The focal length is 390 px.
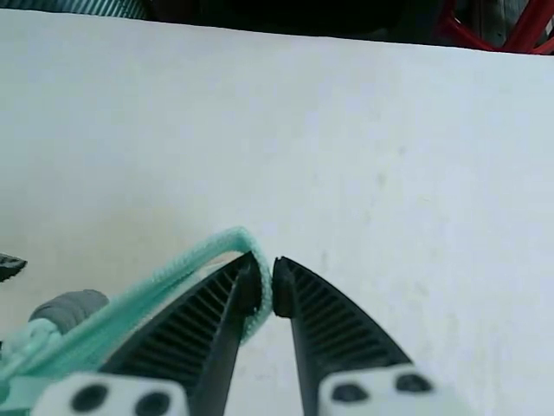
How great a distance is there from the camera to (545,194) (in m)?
0.359

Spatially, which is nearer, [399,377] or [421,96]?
[399,377]

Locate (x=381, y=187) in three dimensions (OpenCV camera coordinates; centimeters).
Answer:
(9.6, -1.2, 34.6)

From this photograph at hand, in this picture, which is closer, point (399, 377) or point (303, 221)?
point (399, 377)

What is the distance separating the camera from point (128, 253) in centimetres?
33.8

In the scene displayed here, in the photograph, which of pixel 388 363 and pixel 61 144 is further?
pixel 61 144

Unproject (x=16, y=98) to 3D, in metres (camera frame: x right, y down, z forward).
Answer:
(-0.251, -0.101, 0.387)

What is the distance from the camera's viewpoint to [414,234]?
1.106 feet

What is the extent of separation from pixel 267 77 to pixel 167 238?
17.8 cm

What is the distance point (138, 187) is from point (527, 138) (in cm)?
36.6

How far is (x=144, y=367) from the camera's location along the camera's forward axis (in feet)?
0.285

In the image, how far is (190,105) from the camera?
1.226ft

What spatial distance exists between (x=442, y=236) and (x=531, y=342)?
0.354ft

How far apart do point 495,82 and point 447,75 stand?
50 millimetres

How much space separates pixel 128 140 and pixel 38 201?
3.77 inches

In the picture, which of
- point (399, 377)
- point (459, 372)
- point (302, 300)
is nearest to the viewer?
point (399, 377)

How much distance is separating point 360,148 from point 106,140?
0.770 ft

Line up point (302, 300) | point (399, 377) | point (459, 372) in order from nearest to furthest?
point (399, 377) → point (302, 300) → point (459, 372)

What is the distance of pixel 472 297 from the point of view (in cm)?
33.1

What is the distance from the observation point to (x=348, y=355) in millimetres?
90

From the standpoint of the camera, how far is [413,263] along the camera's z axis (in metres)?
0.331

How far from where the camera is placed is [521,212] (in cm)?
35.4

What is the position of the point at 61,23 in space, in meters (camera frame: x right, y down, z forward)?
(-0.221, -0.187, 0.414)
